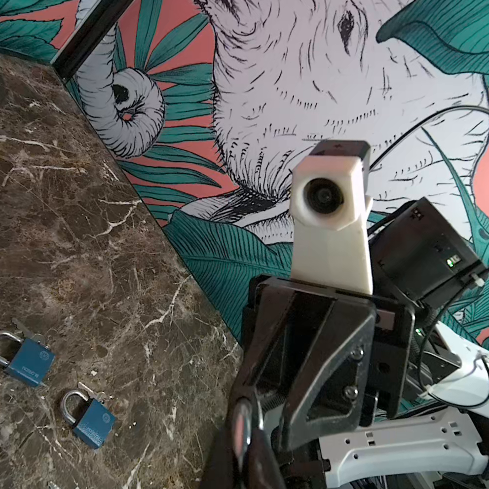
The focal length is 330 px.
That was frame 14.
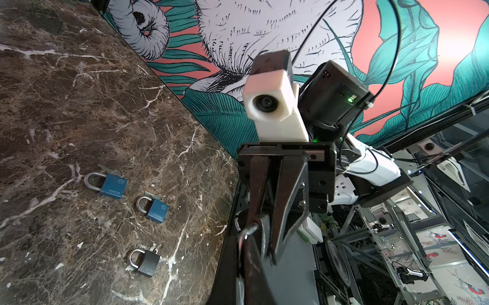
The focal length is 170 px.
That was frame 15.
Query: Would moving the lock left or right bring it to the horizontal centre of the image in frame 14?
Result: right
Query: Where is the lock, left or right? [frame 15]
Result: left
